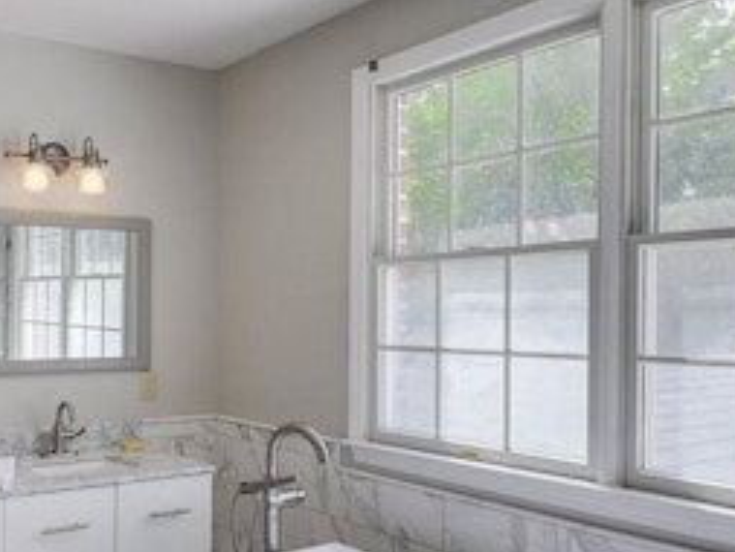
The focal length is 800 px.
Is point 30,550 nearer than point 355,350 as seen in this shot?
Yes

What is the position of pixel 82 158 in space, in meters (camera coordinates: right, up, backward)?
(-1.21, 0.50, -3.27)

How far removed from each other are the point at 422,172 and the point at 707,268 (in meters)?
1.04

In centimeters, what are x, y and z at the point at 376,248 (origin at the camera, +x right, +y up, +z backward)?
(1, 10, -317)

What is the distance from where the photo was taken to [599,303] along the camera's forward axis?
2496 millimetres

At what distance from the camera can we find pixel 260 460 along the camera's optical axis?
136 inches

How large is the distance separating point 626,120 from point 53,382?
89.8 inches

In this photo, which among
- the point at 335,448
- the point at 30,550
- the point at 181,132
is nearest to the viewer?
the point at 30,550

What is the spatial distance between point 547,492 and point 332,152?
1529 millimetres

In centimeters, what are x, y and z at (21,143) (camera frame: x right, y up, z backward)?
(-142, 55, -312)

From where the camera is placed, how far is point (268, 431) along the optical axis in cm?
344

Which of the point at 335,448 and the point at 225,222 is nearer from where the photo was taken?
the point at 335,448

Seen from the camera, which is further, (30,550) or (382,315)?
(382,315)

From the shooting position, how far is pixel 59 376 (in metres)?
3.20

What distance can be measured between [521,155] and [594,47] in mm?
362

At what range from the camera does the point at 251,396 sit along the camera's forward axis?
11.7 feet

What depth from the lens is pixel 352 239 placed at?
125 inches

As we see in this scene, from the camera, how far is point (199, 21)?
3189 mm

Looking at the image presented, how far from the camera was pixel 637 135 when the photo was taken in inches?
98.5

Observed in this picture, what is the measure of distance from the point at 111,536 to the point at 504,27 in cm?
216

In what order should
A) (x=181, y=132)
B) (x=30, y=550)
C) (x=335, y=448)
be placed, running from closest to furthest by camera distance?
(x=30, y=550) → (x=335, y=448) → (x=181, y=132)

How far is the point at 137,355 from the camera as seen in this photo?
11.4ft

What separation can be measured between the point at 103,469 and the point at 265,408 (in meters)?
0.82
